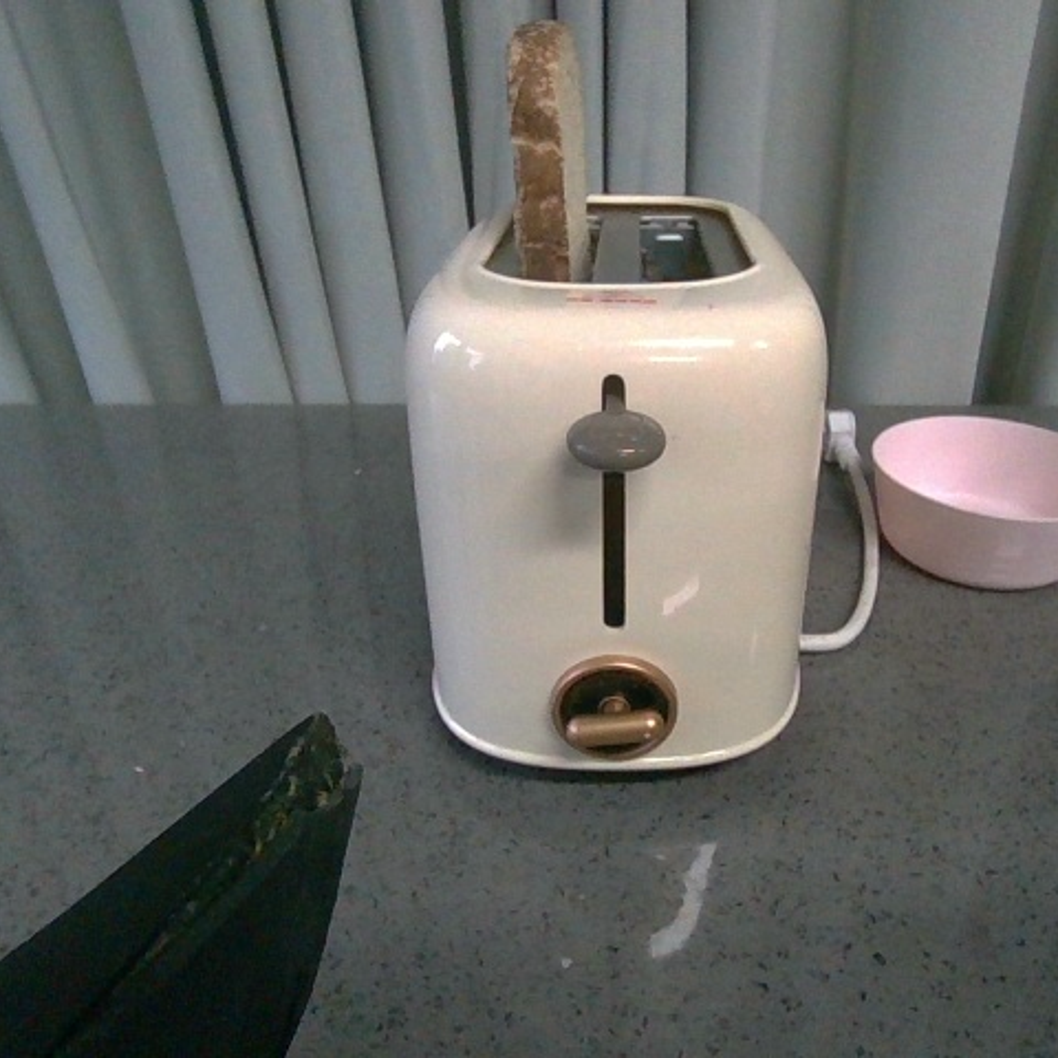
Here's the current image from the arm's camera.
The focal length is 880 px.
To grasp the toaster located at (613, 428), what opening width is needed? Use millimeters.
Approx. 117 mm.
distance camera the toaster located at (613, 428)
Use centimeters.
Approx. 21 cm.
